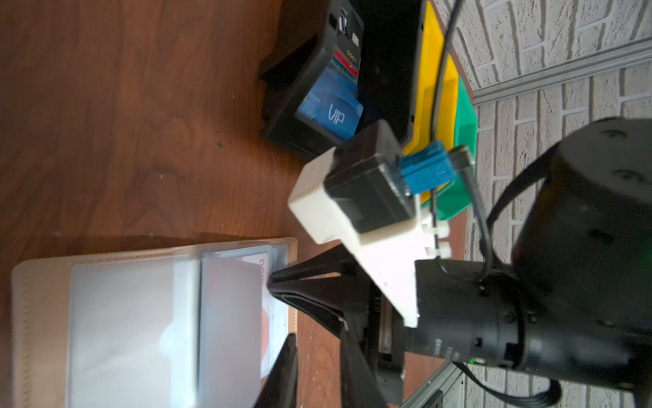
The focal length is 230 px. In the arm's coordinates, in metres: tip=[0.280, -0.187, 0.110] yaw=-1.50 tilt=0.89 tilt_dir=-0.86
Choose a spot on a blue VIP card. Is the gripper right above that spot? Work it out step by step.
Blue VIP card: at (331, 106)
Where the gripper would land: (221, 291)
Gap right in the picture: about 0.090 m
Gap up in the picture: about 0.144 m
Picture right, in the arm's axes = (cos(yaw), sin(yaw)) = (cos(-1.50), sin(-1.50)) = (0.071, -0.997)
Picture up, in the arm's axes = (-sin(yaw), cos(yaw)) = (0.997, 0.071)
Move = gap right * picture right + gap up * picture up = 0.090 * (0.071, -0.997) + 0.144 * (0.997, 0.071) = (0.150, -0.080) m
New position = tip + move = (0.280, -0.187) + (0.150, -0.080) = (0.430, -0.267) m
Distance to move = sqrt(0.150^2 + (-0.080)^2) = 0.170 m
Lined up (within 0.02 m)? 0.170 >= 0.02, so no
